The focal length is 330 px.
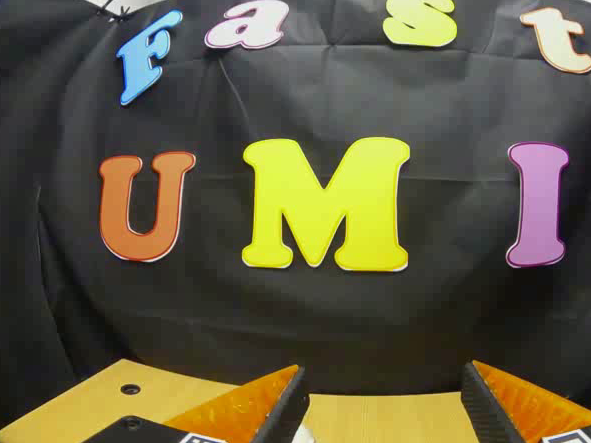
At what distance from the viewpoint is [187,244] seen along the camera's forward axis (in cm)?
68.0

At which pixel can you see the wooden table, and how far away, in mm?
(393,434), 459 mm

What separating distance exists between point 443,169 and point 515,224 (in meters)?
0.199

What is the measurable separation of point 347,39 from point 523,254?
66.9cm

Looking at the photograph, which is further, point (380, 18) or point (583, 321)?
point (380, 18)

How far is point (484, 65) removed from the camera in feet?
1.767

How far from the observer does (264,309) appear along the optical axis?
63.6cm

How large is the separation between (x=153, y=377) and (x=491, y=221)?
3.018 feet

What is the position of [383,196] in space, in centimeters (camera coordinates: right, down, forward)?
(16.5, -5.5, 58.3)

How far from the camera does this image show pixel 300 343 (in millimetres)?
623

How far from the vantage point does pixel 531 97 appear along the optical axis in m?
0.510

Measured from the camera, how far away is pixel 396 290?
0.580 meters

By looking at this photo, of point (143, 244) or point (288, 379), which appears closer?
point (288, 379)

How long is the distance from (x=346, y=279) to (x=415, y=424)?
1.225 ft

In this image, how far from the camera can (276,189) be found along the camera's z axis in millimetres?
632

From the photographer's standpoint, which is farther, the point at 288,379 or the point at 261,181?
the point at 261,181

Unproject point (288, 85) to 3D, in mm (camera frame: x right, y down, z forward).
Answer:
(-34, -333, 639)

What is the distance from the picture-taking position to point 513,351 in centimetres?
53.1
